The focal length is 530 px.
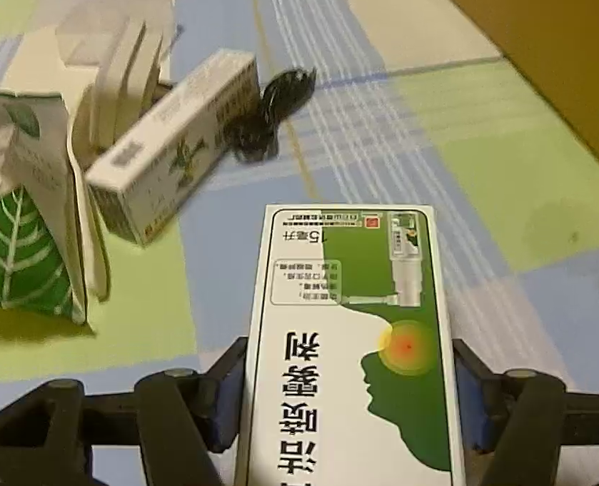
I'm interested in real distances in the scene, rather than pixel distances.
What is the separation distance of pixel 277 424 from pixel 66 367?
0.134m

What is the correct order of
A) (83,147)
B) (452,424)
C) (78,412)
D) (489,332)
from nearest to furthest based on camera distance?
(78,412), (452,424), (489,332), (83,147)

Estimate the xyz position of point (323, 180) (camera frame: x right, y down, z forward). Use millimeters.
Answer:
(13, -33, 279)

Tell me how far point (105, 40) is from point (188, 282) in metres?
0.221

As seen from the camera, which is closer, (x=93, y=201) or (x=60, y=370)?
(x=60, y=370)

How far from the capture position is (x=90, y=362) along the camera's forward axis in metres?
0.216

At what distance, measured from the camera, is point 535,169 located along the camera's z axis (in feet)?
0.901

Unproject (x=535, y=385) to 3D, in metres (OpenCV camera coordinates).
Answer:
(0.044, 0.028, 0.092)

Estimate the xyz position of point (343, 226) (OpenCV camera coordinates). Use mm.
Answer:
(13, -5, 158)

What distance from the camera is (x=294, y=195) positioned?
27.3 cm

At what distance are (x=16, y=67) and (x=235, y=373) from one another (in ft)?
1.237

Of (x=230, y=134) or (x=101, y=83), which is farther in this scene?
(x=230, y=134)

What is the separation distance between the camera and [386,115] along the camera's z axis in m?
0.311

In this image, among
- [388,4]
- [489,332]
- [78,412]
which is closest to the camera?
[78,412]

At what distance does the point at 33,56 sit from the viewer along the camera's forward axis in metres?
0.383

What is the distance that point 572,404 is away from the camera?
8.9cm

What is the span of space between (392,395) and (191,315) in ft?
0.414

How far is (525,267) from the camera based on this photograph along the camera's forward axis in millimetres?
233

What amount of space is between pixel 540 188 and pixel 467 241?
60 millimetres

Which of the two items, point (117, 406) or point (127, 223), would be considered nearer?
point (117, 406)

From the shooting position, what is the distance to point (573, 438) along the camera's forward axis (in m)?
0.087

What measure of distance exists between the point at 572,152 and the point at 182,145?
22.1cm

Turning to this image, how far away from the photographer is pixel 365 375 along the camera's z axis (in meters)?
0.128
